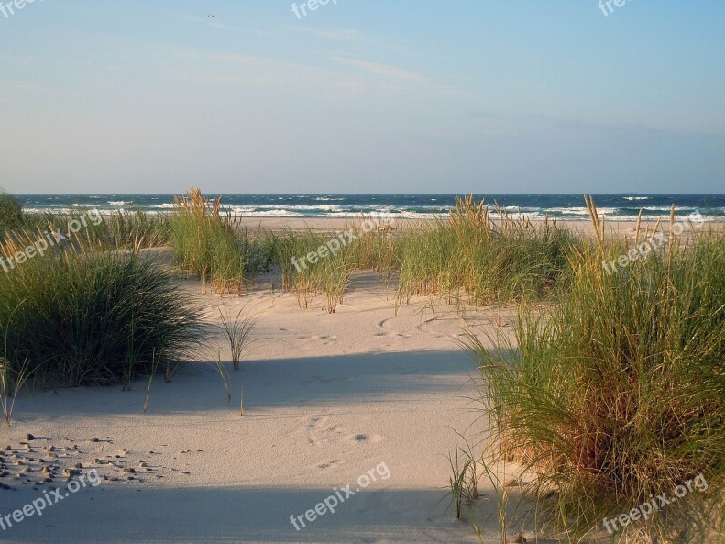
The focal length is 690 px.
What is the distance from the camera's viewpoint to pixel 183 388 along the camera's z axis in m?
4.94

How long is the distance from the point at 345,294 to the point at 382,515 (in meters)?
5.69

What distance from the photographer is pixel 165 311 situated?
17.2 ft

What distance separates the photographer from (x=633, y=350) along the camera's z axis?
2.95 metres

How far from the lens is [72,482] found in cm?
336

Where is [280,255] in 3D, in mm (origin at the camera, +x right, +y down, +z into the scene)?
(-1199, -240, 10065)

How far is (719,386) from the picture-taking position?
273 centimetres

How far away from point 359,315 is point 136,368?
2950mm

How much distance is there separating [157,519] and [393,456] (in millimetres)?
1281

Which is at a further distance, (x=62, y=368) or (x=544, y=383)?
(x=62, y=368)

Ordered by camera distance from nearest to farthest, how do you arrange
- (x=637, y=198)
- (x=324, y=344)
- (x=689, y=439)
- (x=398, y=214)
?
(x=689, y=439) → (x=324, y=344) → (x=398, y=214) → (x=637, y=198)

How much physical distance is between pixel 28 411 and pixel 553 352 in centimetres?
325

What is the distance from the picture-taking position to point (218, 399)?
4721 mm

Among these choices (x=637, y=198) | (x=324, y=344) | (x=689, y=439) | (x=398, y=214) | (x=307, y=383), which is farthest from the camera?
(x=637, y=198)

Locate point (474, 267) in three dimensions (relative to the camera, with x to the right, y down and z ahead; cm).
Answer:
(123, -5, 760)

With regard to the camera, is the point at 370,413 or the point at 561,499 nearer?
the point at 561,499

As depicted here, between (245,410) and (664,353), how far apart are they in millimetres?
2649

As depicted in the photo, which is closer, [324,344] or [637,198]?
[324,344]

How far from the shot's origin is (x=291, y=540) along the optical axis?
9.45ft

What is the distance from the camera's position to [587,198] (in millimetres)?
3424

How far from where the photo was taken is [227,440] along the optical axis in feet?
13.0

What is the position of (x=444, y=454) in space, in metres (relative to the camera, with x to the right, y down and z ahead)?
(0.44, 0.98, 3.72)

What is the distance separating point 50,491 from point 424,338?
12.3 feet
